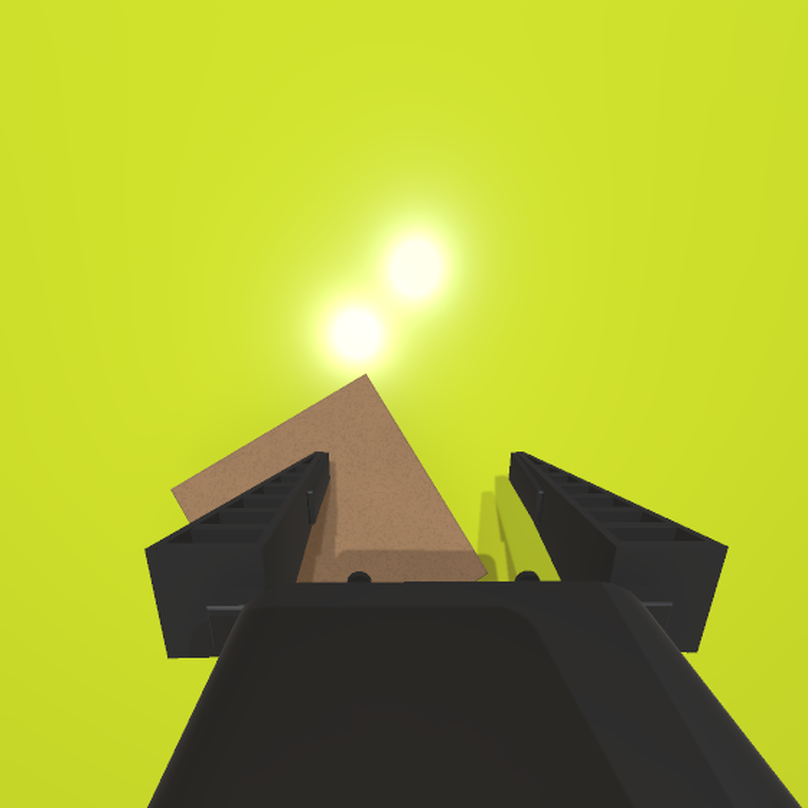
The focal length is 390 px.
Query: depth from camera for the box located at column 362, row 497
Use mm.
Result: Approximately 163 mm
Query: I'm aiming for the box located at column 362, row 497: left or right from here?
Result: Left
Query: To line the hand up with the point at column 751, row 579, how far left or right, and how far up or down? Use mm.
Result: Right: 163 mm and down: 69 mm
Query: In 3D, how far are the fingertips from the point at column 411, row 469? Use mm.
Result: Approximately 12 mm
